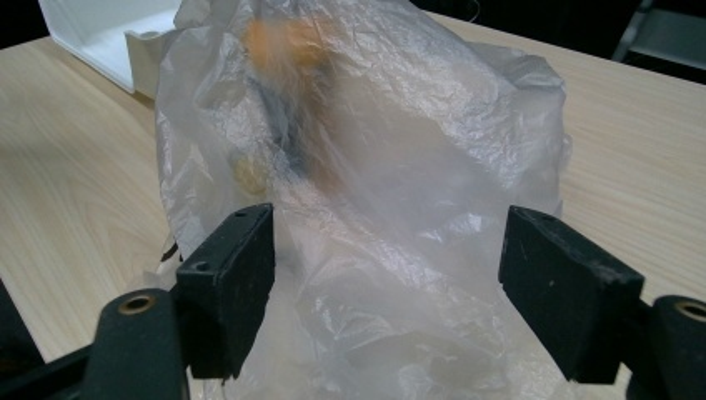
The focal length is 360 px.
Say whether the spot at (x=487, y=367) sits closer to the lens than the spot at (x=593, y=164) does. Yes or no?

yes

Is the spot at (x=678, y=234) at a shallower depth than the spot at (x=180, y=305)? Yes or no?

no

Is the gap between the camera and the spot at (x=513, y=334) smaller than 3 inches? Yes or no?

no

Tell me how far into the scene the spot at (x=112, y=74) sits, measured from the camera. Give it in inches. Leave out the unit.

16.3

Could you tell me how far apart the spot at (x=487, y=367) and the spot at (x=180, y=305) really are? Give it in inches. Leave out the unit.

7.0

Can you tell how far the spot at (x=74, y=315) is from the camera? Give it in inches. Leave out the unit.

8.9

